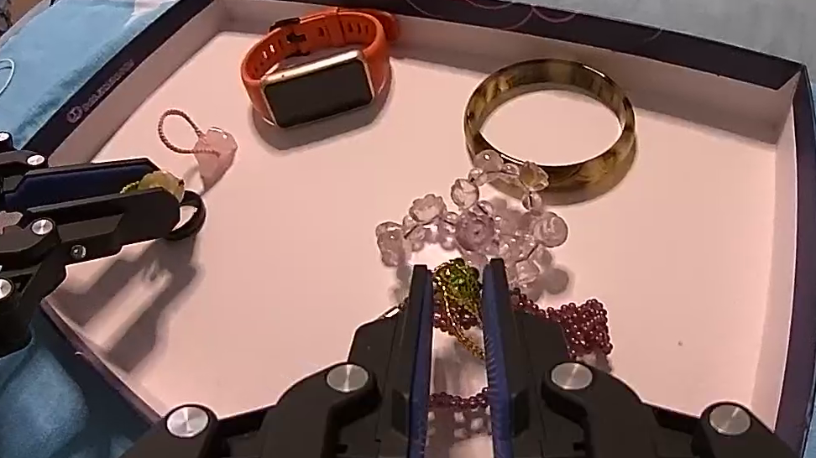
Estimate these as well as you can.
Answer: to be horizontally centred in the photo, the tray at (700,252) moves left.
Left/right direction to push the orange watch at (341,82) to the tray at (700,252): right.
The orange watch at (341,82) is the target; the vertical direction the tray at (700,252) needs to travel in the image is up.
